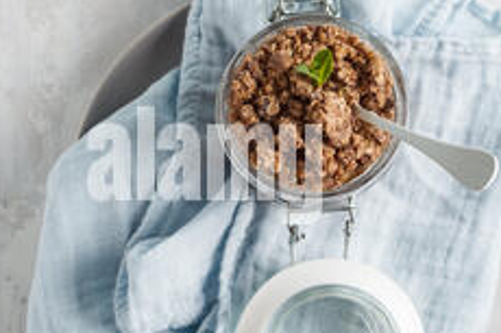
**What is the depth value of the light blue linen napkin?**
79.5 centimeters

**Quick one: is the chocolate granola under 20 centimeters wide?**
yep

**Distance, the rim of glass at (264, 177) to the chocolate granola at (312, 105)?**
4.5 centimeters

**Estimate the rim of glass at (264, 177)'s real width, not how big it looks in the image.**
10.1 centimeters

